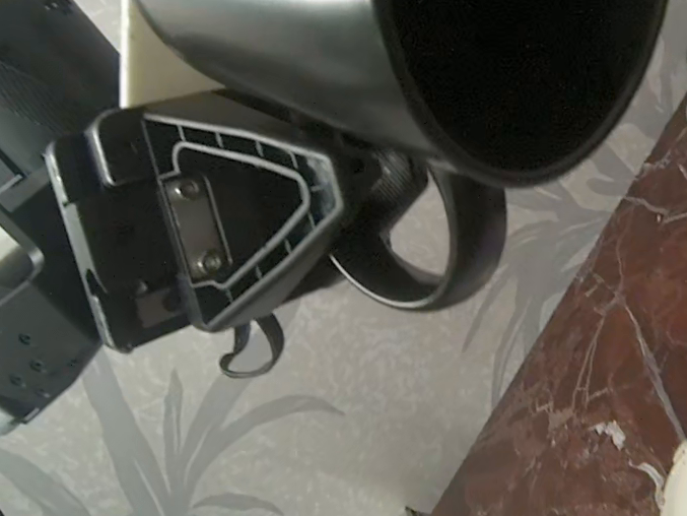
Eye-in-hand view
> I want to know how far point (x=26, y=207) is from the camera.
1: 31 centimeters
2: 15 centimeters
1
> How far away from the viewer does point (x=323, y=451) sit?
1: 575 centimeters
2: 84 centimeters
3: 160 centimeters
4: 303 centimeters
2
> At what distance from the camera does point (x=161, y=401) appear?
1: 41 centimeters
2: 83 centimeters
2
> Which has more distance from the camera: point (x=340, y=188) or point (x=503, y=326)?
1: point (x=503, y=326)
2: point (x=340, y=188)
1
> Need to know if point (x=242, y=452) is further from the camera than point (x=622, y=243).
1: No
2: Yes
2
